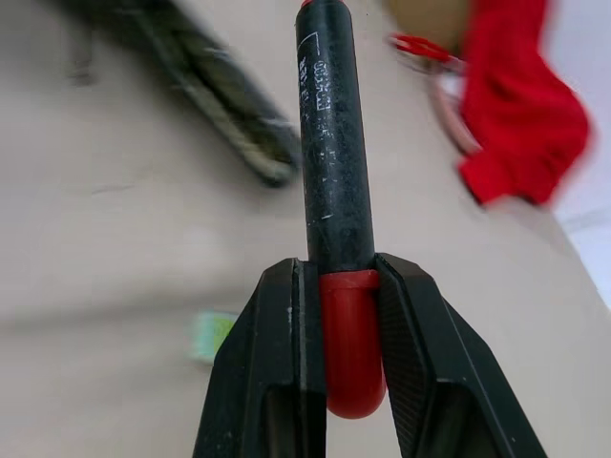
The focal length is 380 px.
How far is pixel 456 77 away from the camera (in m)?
0.50

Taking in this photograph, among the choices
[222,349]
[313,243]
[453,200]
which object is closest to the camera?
[222,349]

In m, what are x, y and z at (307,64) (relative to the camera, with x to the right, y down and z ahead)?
(0.002, -0.045, 0.104)

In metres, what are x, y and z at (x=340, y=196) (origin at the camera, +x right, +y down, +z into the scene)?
(0.010, -0.008, 0.093)

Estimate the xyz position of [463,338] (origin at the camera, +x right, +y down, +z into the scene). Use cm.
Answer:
(2.8, 1.9, 6.4)

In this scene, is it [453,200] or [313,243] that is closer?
[313,243]

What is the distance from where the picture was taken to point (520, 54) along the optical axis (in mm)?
457

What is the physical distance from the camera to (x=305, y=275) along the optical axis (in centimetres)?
8.2

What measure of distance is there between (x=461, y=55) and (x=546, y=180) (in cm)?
20.0

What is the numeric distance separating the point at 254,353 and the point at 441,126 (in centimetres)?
49.0

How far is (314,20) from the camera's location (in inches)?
4.16

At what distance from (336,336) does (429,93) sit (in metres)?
0.50

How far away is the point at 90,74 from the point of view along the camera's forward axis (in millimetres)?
223

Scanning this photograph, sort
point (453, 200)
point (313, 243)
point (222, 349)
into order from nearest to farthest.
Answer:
point (222, 349), point (313, 243), point (453, 200)

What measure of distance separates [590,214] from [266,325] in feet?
2.24

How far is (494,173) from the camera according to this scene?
0.46 m

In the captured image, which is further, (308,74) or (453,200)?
(453,200)

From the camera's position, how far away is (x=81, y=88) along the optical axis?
217 mm

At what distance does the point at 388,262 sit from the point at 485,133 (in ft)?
1.45

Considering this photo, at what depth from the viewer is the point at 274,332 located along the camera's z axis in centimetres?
6.4

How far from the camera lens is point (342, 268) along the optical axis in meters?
0.09

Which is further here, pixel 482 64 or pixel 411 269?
pixel 482 64

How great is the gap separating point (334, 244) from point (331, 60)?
0.05 metres
